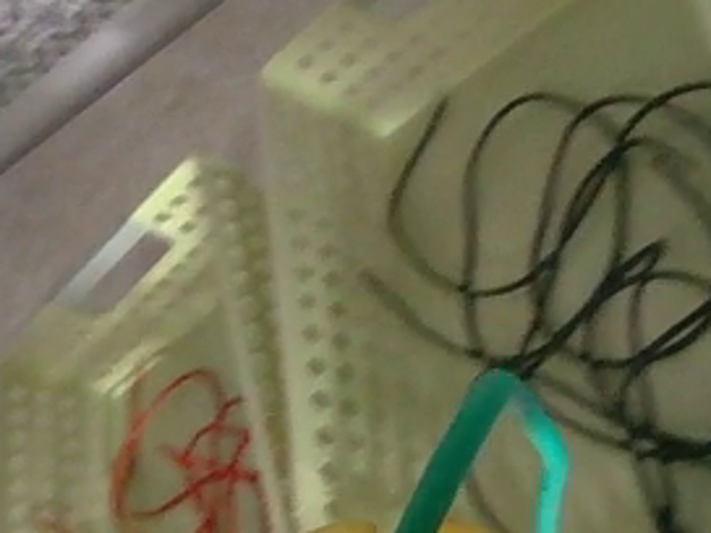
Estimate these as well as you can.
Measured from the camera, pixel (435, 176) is 19 inches away.
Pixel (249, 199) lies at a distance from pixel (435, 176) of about 4 inches.
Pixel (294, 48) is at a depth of 19 inches.
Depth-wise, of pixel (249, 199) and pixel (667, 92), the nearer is pixel (667, 92).
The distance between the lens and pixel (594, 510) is 15 inches.
